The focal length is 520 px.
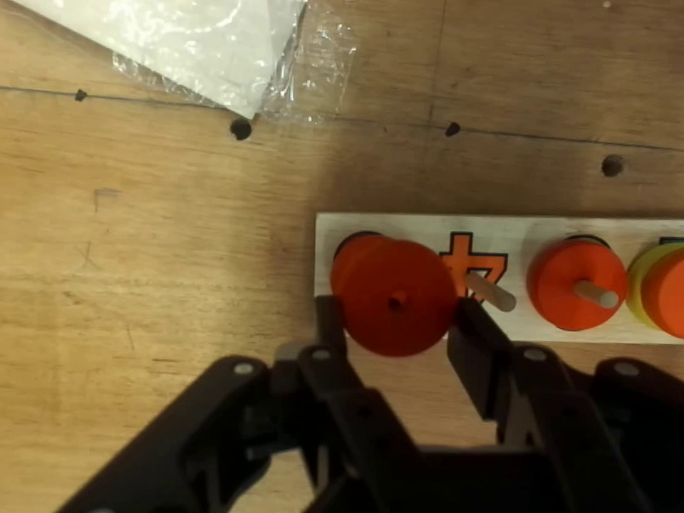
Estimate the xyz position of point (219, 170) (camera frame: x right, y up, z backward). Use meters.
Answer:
(-0.053, 0.037, -0.224)

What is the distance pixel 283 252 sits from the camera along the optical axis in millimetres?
231

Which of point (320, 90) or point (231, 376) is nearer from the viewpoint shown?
point (231, 376)

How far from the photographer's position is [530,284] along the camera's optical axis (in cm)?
23.1

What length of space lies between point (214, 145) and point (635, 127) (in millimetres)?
177

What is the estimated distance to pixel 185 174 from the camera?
0.732 ft

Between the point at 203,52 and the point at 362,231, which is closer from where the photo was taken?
the point at 203,52

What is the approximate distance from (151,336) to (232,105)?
11.1 centimetres

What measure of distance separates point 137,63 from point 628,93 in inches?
7.82

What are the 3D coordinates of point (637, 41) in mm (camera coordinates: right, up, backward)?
(120, 88, -223)

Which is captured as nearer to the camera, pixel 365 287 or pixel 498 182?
pixel 365 287

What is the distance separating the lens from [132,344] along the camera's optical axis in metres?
0.23

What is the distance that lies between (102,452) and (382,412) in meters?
0.20

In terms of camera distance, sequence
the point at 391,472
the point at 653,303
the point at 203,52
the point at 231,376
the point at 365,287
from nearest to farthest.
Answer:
the point at 391,472, the point at 231,376, the point at 365,287, the point at 203,52, the point at 653,303

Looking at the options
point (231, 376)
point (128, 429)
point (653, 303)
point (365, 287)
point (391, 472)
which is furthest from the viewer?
point (128, 429)

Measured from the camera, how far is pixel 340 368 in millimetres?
121

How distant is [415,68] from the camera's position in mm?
221

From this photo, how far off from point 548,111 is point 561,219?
0.150 feet

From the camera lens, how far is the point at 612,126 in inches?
9.01

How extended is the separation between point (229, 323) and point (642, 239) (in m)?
0.18

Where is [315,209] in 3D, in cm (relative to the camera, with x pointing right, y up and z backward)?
(-1.2, 2.1, -22.9)

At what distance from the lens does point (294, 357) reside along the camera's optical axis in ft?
0.43

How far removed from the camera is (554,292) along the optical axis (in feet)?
0.72
